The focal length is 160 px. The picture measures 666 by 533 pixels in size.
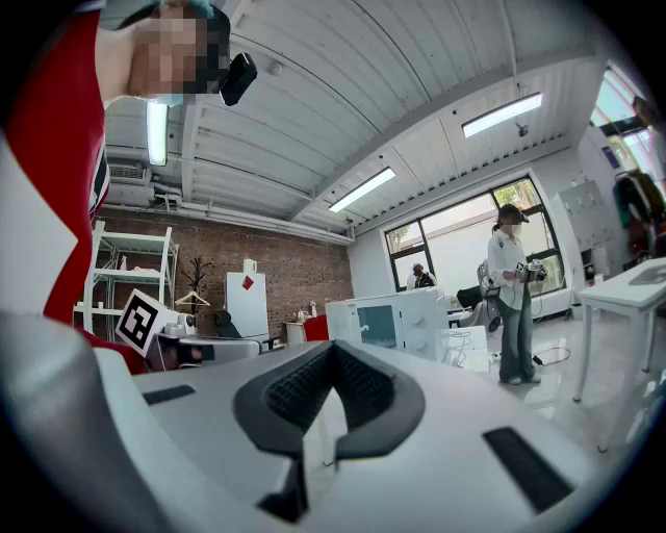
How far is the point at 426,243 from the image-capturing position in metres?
3.062

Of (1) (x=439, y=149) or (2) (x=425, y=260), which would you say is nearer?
(1) (x=439, y=149)

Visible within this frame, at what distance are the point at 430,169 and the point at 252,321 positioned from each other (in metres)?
3.570

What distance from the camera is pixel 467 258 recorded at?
8.109ft

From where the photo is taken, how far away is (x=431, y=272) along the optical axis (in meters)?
2.970

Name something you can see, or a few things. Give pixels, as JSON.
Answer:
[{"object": "microwave", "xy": [390, 321]}]

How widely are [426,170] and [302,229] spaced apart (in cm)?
251.1

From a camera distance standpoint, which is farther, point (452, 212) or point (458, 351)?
point (452, 212)

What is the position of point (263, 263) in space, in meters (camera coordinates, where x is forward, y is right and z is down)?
(2.739, -1.270, -0.006)

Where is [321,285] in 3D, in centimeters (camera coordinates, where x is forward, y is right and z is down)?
(347.0, -27.2, 48.1)

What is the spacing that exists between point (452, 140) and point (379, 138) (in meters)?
1.148

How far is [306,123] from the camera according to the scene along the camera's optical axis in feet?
4.484

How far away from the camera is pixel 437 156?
1.876 meters

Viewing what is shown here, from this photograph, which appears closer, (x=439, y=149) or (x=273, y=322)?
(x=439, y=149)

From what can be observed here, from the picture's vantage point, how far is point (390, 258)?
142.81 inches

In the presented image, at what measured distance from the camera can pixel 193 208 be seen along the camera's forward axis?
1.805 m

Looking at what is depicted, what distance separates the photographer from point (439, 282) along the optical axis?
2.837 m

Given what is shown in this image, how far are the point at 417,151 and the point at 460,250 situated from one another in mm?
2002
